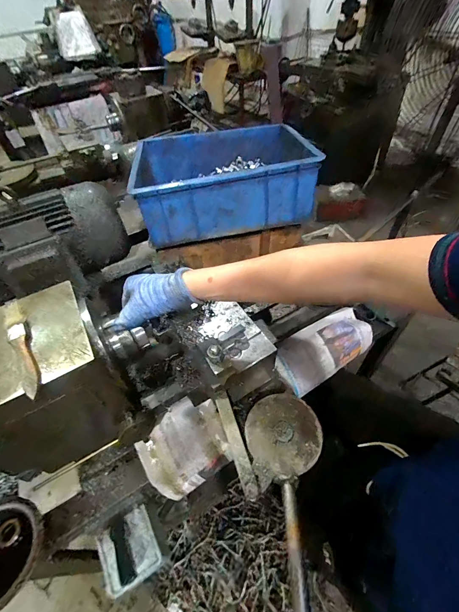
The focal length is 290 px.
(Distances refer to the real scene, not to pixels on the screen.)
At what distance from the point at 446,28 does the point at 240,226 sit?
1061 millimetres

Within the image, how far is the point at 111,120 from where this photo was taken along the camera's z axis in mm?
1106

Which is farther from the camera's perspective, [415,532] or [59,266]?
[59,266]

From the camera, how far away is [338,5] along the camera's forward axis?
5.458 feet

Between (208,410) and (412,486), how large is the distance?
0.33 m

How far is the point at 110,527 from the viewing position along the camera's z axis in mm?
502

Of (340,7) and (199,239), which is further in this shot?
(340,7)

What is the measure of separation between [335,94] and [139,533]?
2.42 meters

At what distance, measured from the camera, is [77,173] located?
3.550 ft

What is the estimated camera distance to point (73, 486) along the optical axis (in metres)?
0.52

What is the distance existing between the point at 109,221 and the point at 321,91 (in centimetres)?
199.5

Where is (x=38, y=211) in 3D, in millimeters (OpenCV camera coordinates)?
(-391, -195, 576)

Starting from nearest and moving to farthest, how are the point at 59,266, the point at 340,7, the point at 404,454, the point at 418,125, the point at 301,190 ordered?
the point at 404,454, the point at 59,266, the point at 301,190, the point at 340,7, the point at 418,125

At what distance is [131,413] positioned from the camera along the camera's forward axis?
0.44 m

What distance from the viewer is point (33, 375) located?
309 millimetres

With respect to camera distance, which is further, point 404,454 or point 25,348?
point 404,454

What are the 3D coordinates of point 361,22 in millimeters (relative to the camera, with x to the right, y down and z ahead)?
(884, -1899, 1864)

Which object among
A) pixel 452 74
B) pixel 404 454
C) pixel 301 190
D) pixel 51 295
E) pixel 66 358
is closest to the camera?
pixel 66 358

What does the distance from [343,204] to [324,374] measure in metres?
1.86

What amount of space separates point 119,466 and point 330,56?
2673 mm

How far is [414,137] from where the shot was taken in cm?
224.3

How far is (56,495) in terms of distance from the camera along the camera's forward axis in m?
0.50

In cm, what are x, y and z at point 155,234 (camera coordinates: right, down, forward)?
(-16.6, -16.1, 63.2)
